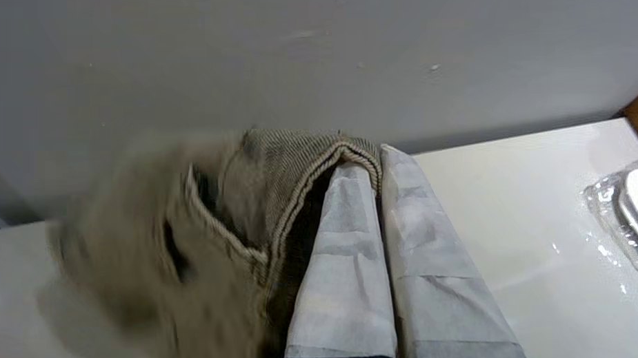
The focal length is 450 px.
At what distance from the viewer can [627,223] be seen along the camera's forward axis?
0.576 meters

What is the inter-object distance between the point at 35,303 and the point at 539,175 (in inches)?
24.38

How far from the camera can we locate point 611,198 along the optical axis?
0.601 meters

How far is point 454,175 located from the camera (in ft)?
1.933

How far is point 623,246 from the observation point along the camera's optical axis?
56.7 centimetres

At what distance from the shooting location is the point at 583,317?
517mm

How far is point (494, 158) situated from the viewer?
0.614m

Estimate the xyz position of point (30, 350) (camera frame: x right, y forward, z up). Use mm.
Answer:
(-264, 411, -158)

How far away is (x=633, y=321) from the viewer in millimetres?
522

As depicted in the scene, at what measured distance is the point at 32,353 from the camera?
1.343 feet

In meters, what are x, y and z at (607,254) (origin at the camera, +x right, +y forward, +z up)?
(0.374, 0.562, -0.098)

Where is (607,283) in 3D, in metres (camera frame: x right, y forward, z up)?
(0.361, 0.542, -0.131)

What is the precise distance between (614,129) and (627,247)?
0.683 feet

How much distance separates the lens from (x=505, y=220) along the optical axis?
1.852 feet

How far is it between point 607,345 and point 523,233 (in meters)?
0.157

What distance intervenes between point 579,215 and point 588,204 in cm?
2.4
